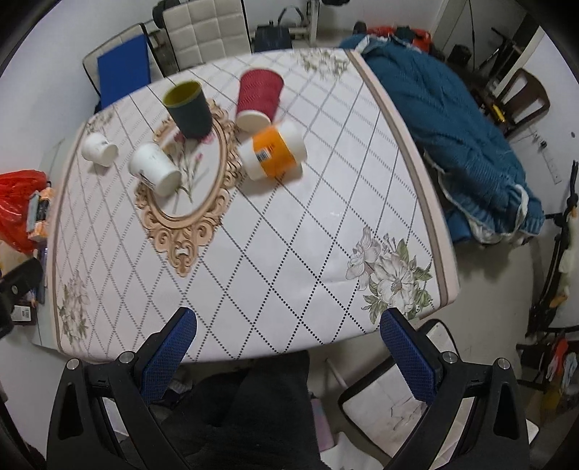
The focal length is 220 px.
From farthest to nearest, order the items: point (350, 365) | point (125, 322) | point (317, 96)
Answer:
1. point (350, 365)
2. point (317, 96)
3. point (125, 322)

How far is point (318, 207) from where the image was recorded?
1.093ft

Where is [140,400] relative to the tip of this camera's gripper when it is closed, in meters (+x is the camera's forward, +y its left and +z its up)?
(-0.084, 0.047, -0.012)

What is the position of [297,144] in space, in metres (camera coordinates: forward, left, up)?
(0.284, -0.014, 0.139)

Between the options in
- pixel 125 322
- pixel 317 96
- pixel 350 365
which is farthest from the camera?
pixel 350 365

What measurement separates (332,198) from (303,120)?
169mm

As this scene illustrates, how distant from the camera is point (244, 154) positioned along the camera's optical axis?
0.29 metres

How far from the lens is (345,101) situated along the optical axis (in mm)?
382

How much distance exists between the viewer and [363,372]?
91.6 centimetres

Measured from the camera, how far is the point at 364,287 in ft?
1.01

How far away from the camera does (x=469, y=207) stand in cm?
72.9

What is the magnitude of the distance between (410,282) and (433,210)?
141 millimetres

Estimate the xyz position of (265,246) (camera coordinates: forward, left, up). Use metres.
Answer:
(0.321, 0.031, -0.001)

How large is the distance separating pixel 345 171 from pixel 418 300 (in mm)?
241

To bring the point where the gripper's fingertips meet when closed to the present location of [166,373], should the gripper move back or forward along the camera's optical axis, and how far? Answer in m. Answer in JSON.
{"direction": "back", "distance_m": 0.053}

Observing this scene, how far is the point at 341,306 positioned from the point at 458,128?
1100 mm

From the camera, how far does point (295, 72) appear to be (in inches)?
15.88

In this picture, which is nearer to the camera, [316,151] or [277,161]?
[277,161]

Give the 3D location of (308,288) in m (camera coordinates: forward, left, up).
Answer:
(0.308, -0.029, -0.060)

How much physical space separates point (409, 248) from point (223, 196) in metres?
0.31

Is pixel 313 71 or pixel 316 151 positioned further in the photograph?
pixel 313 71

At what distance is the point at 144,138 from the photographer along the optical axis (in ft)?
1.21

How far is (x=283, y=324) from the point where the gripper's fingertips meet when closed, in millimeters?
183

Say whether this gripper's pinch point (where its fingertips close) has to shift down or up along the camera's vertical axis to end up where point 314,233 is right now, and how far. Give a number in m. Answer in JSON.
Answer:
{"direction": "up", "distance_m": 0.055}

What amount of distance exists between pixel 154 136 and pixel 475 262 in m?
1.63

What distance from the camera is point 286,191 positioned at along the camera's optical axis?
13.31 inches

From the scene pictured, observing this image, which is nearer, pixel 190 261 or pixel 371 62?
pixel 190 261
